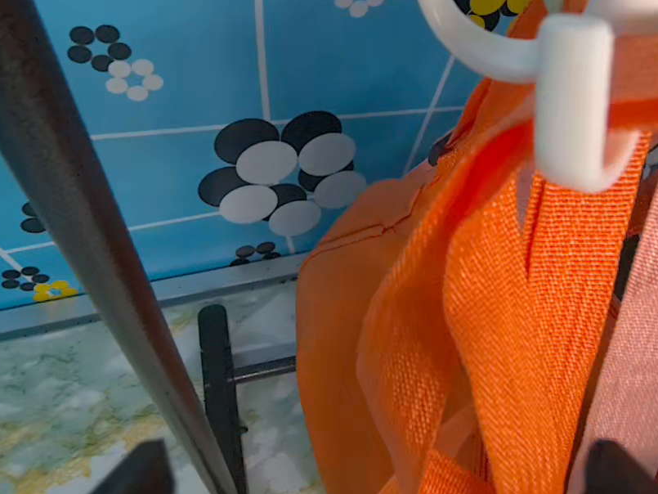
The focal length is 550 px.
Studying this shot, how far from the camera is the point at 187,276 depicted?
1.936 ft

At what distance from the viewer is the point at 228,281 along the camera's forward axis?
0.589 meters

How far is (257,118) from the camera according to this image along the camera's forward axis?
45.1 centimetres

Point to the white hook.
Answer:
(575, 98)

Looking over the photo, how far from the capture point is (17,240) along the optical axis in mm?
494

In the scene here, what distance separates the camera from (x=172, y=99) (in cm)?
41.2

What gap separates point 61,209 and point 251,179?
39.4 centimetres

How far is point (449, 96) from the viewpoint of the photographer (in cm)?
49.1

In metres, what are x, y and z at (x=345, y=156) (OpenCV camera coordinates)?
(0.018, -0.084, 0.522)

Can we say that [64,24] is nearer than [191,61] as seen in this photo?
Yes

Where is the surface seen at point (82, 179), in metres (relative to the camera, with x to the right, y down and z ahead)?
(-0.052, -0.014, 0.119)

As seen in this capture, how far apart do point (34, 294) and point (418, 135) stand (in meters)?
0.396

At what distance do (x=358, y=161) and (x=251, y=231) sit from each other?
132mm

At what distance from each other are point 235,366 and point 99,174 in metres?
0.433

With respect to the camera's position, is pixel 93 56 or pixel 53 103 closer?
pixel 53 103

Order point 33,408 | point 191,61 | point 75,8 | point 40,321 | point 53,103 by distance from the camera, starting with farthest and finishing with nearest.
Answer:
point 40,321, point 33,408, point 191,61, point 75,8, point 53,103

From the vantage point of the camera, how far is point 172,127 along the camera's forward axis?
435mm

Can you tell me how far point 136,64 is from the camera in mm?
378
